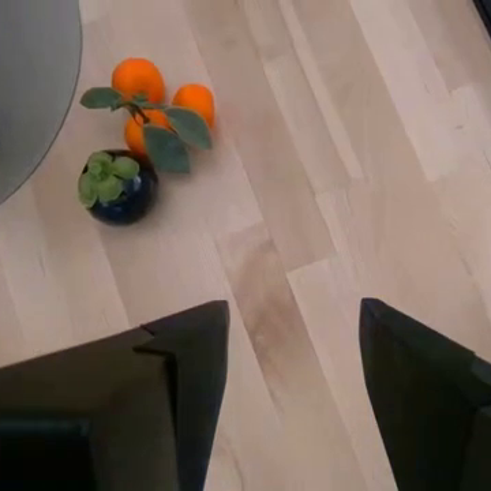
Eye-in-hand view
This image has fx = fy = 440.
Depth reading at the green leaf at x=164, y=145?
Roughly 35.7 cm.
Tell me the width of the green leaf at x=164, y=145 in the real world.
I'd estimate 3.1 cm.
